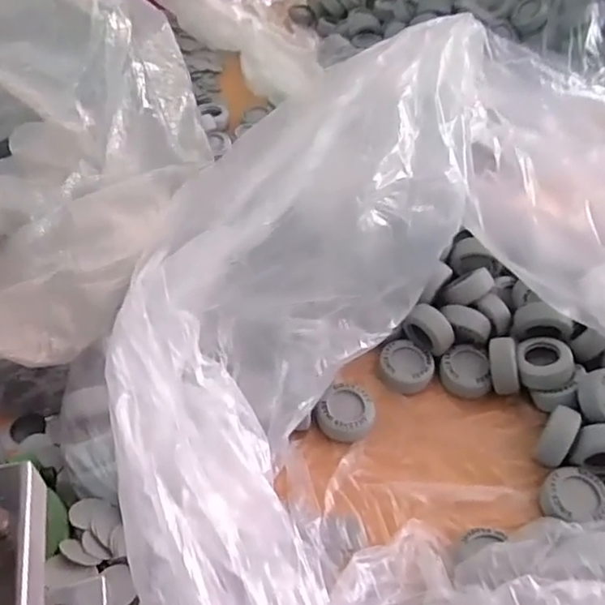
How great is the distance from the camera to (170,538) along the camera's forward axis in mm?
337

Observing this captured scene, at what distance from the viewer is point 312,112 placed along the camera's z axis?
0.443 metres

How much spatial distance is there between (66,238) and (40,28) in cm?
17.5

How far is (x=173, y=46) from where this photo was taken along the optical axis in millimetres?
540

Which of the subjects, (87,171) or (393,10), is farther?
(393,10)

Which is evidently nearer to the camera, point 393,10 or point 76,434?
point 76,434

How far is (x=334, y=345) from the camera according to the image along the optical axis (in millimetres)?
451

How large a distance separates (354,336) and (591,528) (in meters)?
0.209

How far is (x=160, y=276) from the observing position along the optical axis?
1.244 ft

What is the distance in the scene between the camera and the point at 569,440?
492 mm

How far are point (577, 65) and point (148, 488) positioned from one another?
2.479 ft

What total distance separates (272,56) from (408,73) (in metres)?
0.472

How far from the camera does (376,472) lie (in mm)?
495

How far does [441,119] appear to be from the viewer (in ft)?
1.377

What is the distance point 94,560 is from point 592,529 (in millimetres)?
338

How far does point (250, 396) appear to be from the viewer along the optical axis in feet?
1.463

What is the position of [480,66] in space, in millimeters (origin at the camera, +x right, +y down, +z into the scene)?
(159, -211, 536)

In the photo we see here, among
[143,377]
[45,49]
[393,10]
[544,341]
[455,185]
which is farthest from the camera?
[393,10]

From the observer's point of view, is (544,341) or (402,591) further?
(544,341)

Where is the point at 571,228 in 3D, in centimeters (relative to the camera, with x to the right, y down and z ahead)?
(20.4, -5.6, 45.6)

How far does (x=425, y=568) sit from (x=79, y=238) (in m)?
0.350

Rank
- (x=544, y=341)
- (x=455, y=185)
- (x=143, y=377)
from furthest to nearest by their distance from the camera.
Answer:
1. (x=544, y=341)
2. (x=455, y=185)
3. (x=143, y=377)

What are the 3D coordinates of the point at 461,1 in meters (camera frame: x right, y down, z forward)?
(0.235, -0.445, 0.887)
